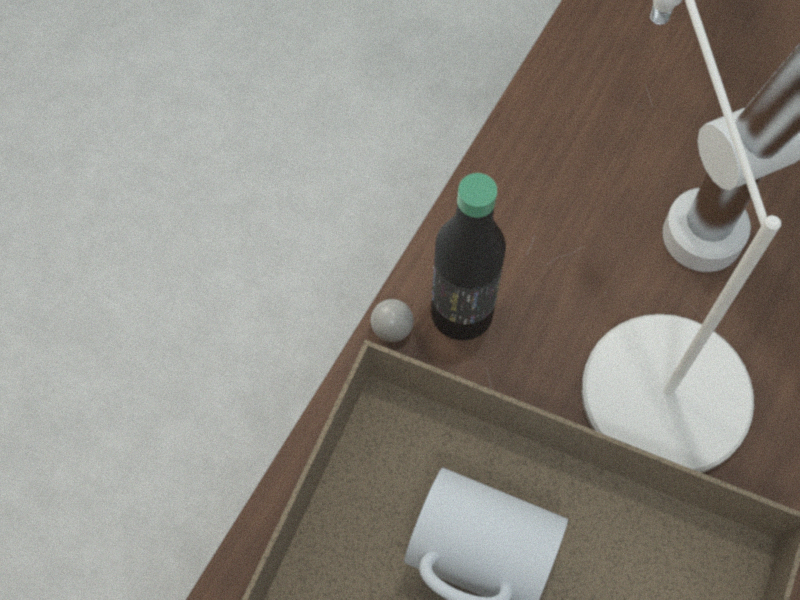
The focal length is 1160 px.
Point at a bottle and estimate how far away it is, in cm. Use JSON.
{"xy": [468, 262], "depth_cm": 95.7}
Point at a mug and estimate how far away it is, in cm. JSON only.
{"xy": [483, 541], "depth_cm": 92.7}
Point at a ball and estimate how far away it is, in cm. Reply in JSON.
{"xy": [392, 320], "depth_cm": 106.0}
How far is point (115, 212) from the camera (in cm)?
214.3
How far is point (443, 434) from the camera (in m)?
1.052
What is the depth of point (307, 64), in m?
2.284
